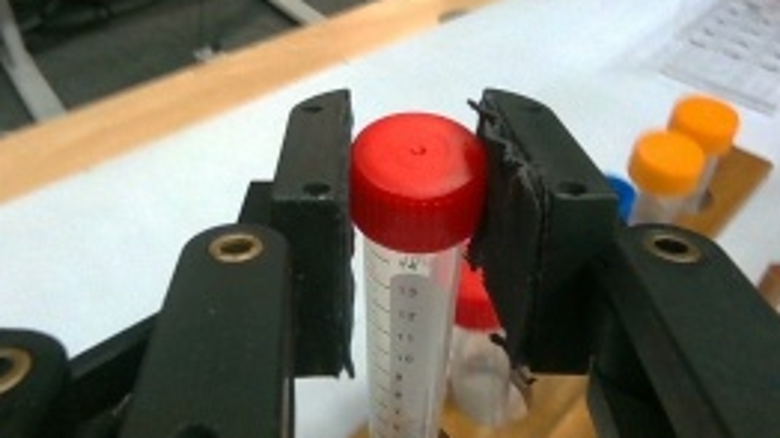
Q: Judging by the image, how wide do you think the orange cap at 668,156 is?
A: ~0.020 m.
